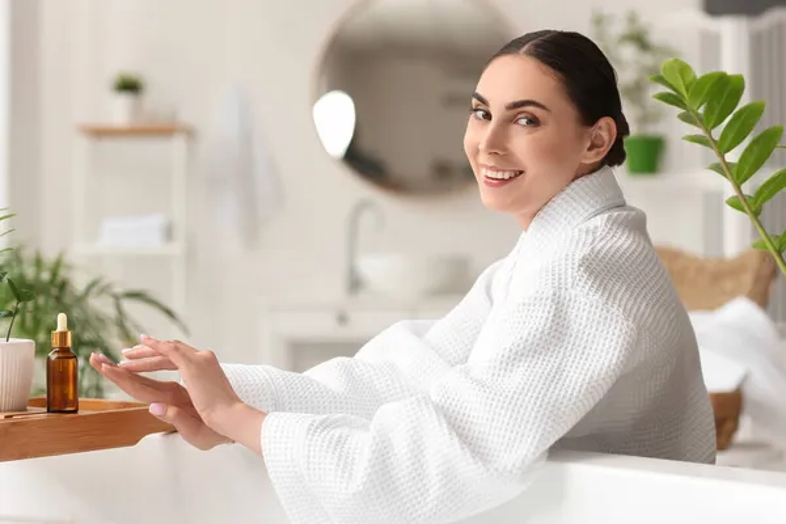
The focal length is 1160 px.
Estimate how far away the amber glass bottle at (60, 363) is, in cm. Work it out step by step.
Edges: (62, 312), (62, 413)
True span ≈ 11.8 cm
Span in pixels = 413 - 312 = 101 px
Distance from the camera = focal length · true span / span in pixels = 1160 · 11.8 / 101 = 135.5 cm
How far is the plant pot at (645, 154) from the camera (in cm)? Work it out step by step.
Edges: (645, 133), (645, 174)
True span ≈ 14.0 cm
Span in pixels = 174 - 133 = 41 px
Distance from the camera = focal length · true span / span in pixels = 1160 · 14.0 / 41 = 396.1 cm
